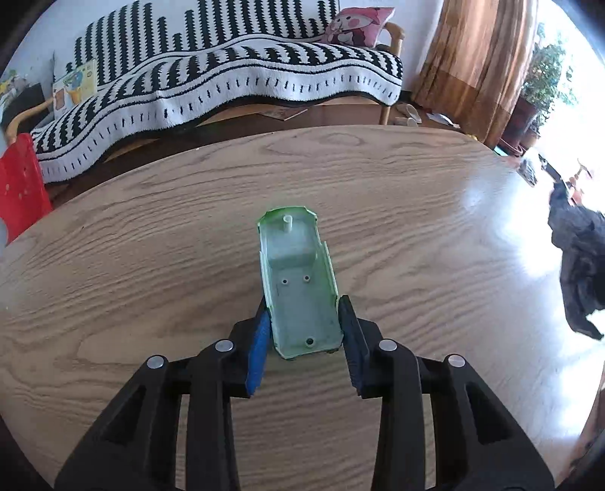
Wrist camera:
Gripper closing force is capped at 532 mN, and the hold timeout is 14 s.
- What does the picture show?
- A black two-fingered gripper is around a pale green plastic piece over a wood-grain table, with a sofa under a black-and-white patterned cover behind it.
- How far off is the spot at (x=479, y=308) from whoever took this picture?
- 13.5cm
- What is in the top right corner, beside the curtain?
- It's a leafy green potted plant.
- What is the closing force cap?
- The closing force is capped at 532 mN.
- Say the depth of the spot at (x=373, y=224).
- 17.4cm
- Need the farther of the green plastic shell at (x=298, y=279) and the wooden table at (x=151, y=264) from the camera.
- The wooden table
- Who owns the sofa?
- I can't tell from the photo who owns it.
- Along the viewing direction, how far away is the spot at (x=241, y=186)?
- 19.2cm
